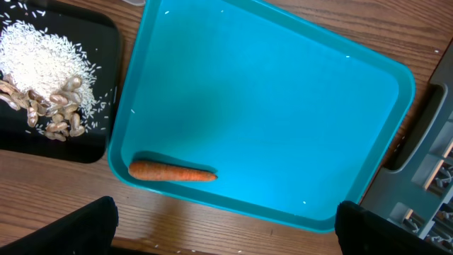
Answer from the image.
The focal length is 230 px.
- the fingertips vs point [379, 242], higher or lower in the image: higher
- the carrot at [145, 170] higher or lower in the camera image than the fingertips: higher
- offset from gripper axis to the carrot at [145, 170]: left by 5 inches, then down by 5 inches
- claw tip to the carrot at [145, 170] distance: 10 inches
